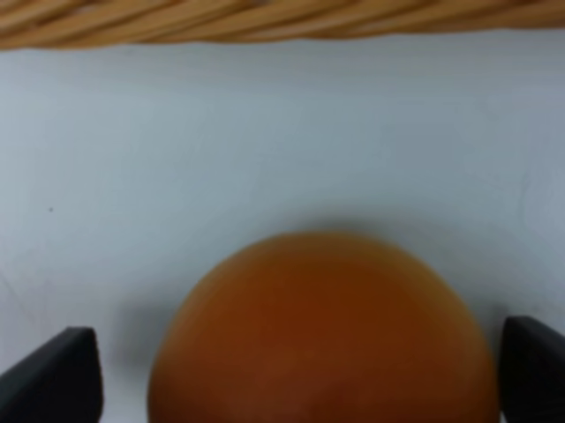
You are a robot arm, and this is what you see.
- What's the left-right separation from the fingertips to the basket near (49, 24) (cm)? Digits only. Positive means right.
= -6.2
- Does the robot need to move its hand up or down, as its camera sees things, to point at the basket?
= up
- How far must you still advance to be level with the basket (cm)? Digits only.
= 4.2
